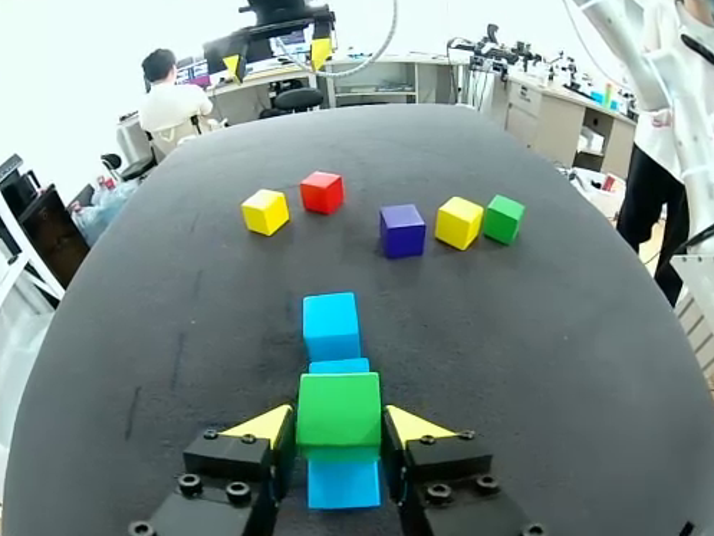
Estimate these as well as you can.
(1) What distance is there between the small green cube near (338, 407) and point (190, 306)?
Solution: 17.6 cm.
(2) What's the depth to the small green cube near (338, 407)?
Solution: 10.0 cm.
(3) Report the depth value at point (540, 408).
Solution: 14.7 cm.
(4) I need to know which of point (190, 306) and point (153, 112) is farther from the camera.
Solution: Point (153, 112).
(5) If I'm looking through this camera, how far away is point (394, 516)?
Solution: 11.2 cm.
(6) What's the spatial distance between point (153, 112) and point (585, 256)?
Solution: 213.1 cm.
